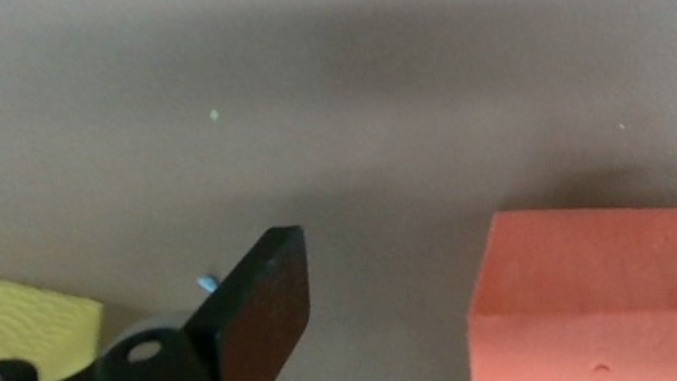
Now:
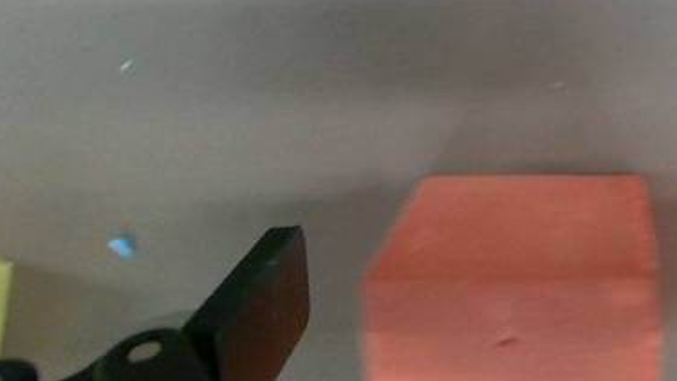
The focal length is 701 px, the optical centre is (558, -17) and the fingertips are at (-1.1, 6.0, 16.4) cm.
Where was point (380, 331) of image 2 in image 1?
[484, 361]
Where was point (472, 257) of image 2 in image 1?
[557, 290]
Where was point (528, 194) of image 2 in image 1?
[592, 225]
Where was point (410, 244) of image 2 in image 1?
[500, 278]
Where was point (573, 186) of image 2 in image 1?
[637, 219]
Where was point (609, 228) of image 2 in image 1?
[675, 260]
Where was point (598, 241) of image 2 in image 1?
[667, 270]
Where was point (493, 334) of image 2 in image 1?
[586, 361]
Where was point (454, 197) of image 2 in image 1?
[531, 231]
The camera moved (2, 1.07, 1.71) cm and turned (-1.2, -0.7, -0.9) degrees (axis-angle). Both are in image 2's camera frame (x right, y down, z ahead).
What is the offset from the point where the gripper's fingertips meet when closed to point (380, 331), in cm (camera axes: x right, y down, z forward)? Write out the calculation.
Same point in image 1: (484, 361)
Lens distortion: small
With the camera's turn undone = (484, 361) rotated by (1.2, 0.7, 0.9) degrees = (488, 341)
Parallax in x = 488 - 380 = 108 px
Pixels from centre = 488 - 558 = -70 px
Depth = (focal length * move right - pixels from centre * move ahead) / parallax = (701 * 2 - (-70) * 1.71) / 108 = (1402 - (-119.7)) / 108 = 1521.7 / 108 = 14.1 cm
Right of the camera = (x - centre x) * depth / focal length = (380 - 558) * 14.1 / 701 = -3.6 cm
Down from the camera = (y - centre y) * depth / focal length = (331 - (-17)) * 14.1 / 701 = 7.0 cm
Offset = (right, down, depth) - fingertips = (-3.6, 7.0, 14.1) - (-1.1, 6.0, 16.4) = (-2.5, 1.0, -2.3) cm
Would closing now pinch that exact spot? maybe
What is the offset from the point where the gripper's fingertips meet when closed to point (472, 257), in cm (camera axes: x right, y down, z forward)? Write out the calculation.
Same point in image 1: (557, 290)
Lens distortion: small
With the camera's turn undone = (557, 290) rotated by (1.2, 0.7, 0.9) degrees = (561, 273)
Parallax in x = 561 - 472 = 89 px
Pixels from centre = 561 - 558 = 3 px
Depth = (focal length * move right - pixels from centre * move ahead) / parallax = (701 * 2 - 3 * 1.71) / 89 = (1402 - 5.13) / 89 = 1396.87 / 89 = 15.7 cm
Right of the camera = (x - centre x) * depth / focal length = (472 - 558) * 15.7 / 701 = -1.9 cm
Down from the camera = (y - centre y) * depth / focal length = (257 - (-17)) * 15.7 / 701 = 6.1 cm
Offset = (right, down, depth) - fingertips = (-1.9, 6.1, 15.7) - (-1.1, 6.0, 16.4) = (-0.8, 0.1, -0.7) cm
Would closing now pinch that exact spot? yes
